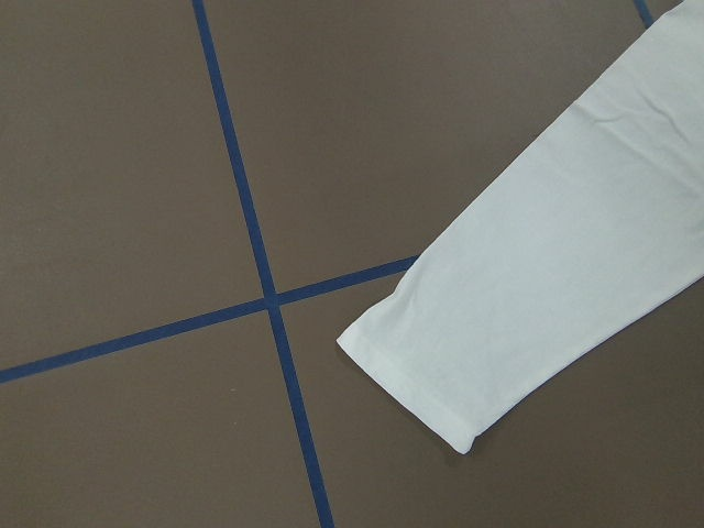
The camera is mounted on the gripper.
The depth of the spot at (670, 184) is 433 millimetres.
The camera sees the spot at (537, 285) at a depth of 414 millimetres.
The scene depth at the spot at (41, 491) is 384 millimetres.
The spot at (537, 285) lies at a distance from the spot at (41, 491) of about 416 millimetres.
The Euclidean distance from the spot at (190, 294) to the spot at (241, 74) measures 205 millimetres.
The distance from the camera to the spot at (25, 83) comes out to 465 millimetres.
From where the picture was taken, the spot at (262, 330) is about 411 millimetres away.
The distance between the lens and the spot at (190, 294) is 418 millimetres.
